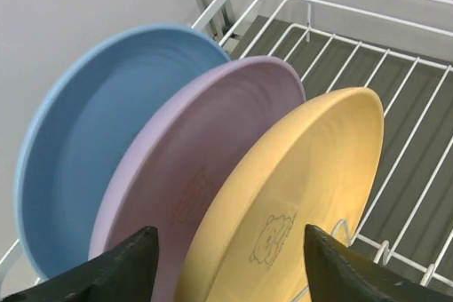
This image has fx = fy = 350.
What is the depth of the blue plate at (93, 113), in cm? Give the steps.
Physical span ≈ 15.2 cm
Edge pixels: (21, 240), (176, 25)
Apparent span = sqrt((176 - 21)^2 + (240 - 25)^2) = 265 px
Depth = focal length * physical span / apparent span = 350 * 15.2 / 265 = 20.1 cm
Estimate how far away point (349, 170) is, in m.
0.234
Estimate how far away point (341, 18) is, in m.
0.374
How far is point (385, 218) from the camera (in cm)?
30.1
